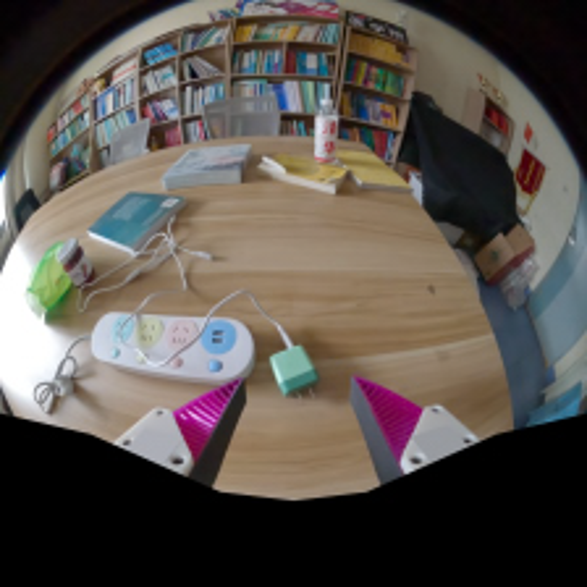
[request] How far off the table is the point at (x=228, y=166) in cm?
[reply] 4.2cm.
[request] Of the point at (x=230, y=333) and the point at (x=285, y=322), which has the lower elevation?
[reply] The point at (x=285, y=322).
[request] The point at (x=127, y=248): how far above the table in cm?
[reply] 1.5cm.
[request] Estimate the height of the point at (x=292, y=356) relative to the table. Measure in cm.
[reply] 2.9cm.
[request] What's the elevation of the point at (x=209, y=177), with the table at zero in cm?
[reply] 2.4cm.
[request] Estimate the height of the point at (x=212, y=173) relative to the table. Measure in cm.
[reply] 3.6cm.
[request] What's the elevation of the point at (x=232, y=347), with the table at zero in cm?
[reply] 3.3cm.
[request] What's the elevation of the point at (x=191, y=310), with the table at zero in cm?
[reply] 0.0cm.
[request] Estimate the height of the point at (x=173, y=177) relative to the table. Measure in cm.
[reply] 3.7cm.
